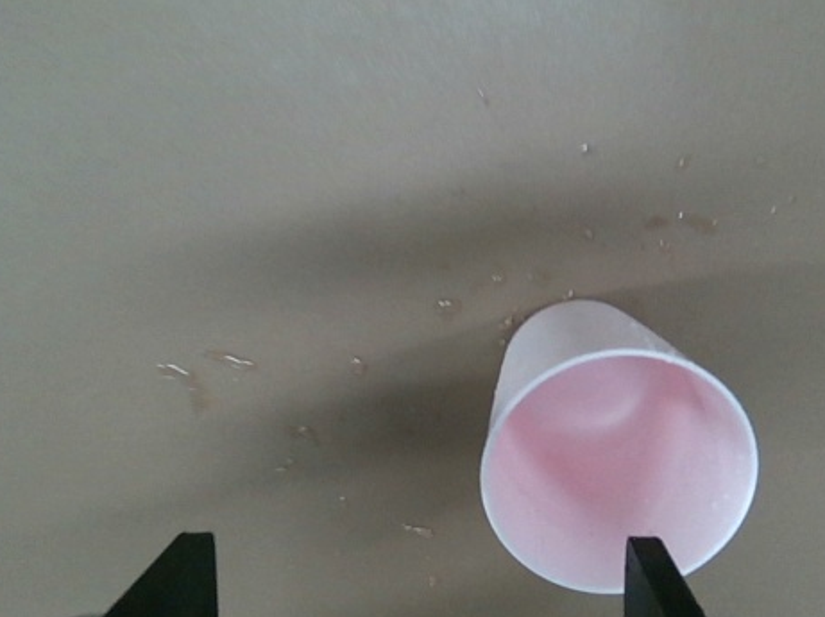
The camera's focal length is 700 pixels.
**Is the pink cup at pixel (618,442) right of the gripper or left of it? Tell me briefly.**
Right, I think.

